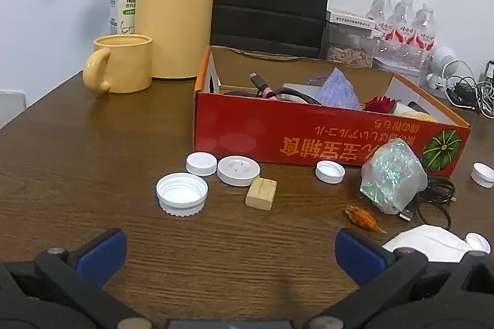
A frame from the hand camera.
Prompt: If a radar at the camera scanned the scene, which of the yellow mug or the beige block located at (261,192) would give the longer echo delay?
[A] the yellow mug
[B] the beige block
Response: [A]

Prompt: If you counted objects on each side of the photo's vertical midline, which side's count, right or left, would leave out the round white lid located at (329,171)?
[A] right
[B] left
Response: [B]

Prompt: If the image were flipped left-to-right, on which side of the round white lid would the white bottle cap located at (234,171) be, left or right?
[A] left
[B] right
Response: [B]

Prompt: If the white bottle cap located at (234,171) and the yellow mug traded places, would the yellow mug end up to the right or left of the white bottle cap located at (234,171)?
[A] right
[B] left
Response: [A]

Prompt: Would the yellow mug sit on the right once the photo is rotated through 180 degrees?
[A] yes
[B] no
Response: [A]

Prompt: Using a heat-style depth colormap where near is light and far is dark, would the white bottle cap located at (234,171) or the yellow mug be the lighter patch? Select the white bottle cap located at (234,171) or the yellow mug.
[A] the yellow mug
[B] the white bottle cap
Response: [B]

